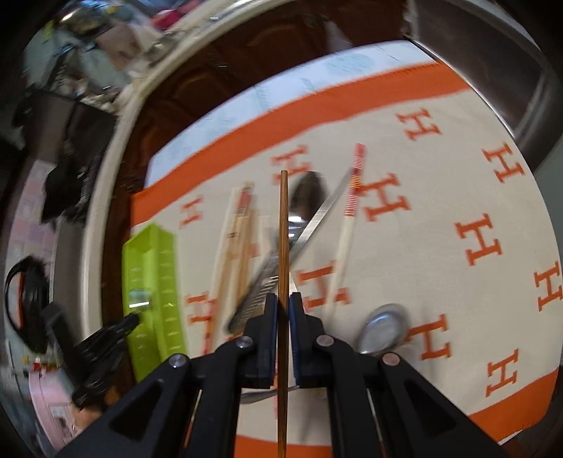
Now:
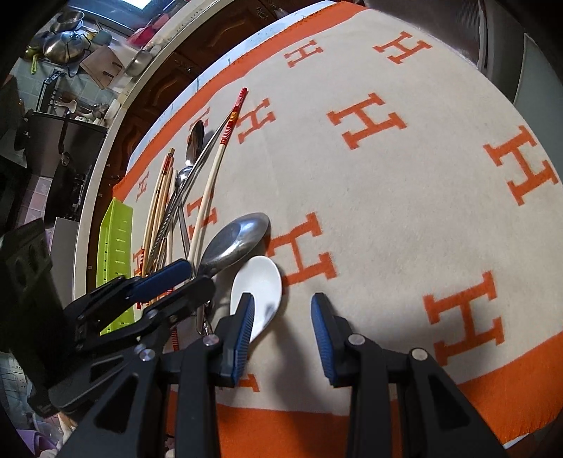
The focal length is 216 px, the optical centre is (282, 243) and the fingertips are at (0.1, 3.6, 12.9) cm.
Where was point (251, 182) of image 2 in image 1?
[390, 273]
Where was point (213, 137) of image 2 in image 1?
[331, 198]
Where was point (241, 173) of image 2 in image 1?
[378, 259]
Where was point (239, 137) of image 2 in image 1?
[366, 211]
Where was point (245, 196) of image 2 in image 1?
[384, 284]
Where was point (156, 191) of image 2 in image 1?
[230, 233]
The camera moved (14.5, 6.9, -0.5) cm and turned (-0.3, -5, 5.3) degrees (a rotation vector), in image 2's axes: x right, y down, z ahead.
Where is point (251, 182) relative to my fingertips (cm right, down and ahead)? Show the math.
Same point in image 1: (390, 273)
Lens distortion: too large to triangulate
Depth ~ 17.8 cm
Right of the camera ~ -2.7 cm
Down from the camera ~ -5.2 cm
Offset = (right, down, depth) - fingertips = (-2.7, -5.2, 17.8) - (0.1, 3.6, 12.9) = (-2.8, -8.8, 4.9) cm
Between the fingers? no
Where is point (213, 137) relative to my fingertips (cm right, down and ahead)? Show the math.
Same point in image 1: (331, 198)
Lens distortion: too large to triangulate
Depth ~ 22.0 cm
Right of the camera ~ -8.0 cm
Down from the camera ~ -12.3 cm
Offset = (right, down, depth) - fingertips = (-8.0, -12.3, 22.0) - (0.1, 3.6, 12.9) = (-8.1, -15.9, 9.1) cm
Between the fingers? no
